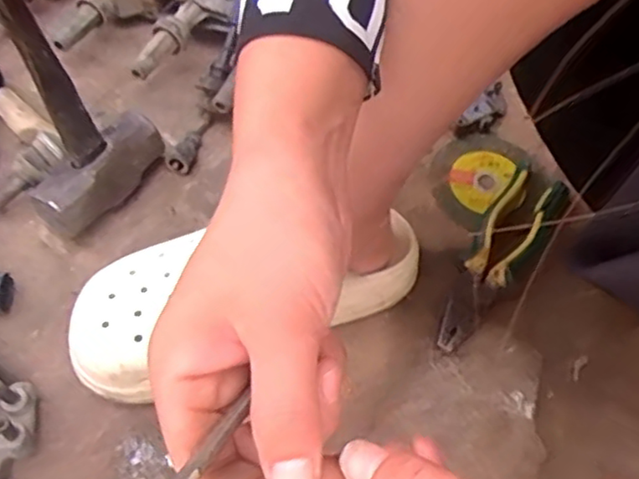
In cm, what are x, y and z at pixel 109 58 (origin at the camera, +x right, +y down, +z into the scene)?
(-19.5, -16.8, 60.2)

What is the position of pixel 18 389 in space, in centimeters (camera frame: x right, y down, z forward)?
(-18.5, 9.2, 39.8)

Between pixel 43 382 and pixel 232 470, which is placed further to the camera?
pixel 43 382

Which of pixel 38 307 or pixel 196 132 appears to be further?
pixel 196 132

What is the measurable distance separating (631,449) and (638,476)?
18mm

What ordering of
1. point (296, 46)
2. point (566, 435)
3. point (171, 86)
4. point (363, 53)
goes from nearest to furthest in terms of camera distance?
point (296, 46), point (363, 53), point (566, 435), point (171, 86)

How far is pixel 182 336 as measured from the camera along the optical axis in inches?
8.59

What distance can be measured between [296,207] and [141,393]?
0.834 feet

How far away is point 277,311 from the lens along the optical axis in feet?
0.677

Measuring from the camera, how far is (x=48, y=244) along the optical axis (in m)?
0.494

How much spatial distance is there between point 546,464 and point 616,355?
104 millimetres

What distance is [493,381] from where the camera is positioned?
1.568 ft

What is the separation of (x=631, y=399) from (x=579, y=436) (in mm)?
50

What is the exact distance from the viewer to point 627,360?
0.492 meters

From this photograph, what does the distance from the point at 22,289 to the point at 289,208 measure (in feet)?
1.063

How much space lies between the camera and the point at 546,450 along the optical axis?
1.502 feet

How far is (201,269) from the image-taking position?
22.7 centimetres

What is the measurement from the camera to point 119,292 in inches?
16.59

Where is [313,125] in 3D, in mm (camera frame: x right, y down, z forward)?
(-2, -43, 245)

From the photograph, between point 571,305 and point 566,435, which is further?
point 571,305

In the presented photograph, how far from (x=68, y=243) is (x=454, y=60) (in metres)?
0.328

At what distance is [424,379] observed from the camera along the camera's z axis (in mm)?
472

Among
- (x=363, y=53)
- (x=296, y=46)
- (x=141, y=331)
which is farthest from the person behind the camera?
(x=141, y=331)
